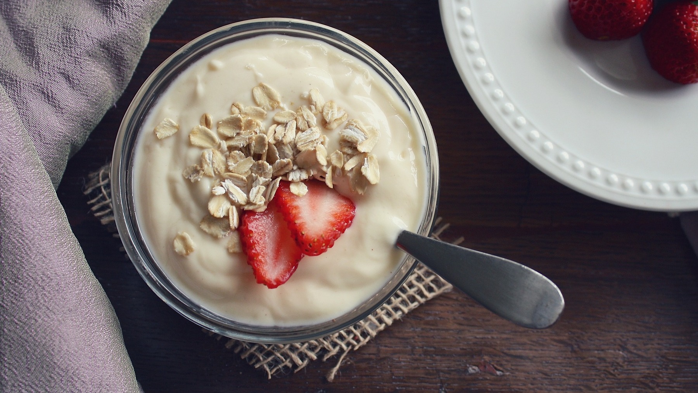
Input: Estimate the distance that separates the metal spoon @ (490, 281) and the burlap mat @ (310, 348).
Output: Approx. 102mm
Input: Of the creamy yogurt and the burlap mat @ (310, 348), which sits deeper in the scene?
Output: The burlap mat
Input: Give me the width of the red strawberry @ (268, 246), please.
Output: Approx. 18mm
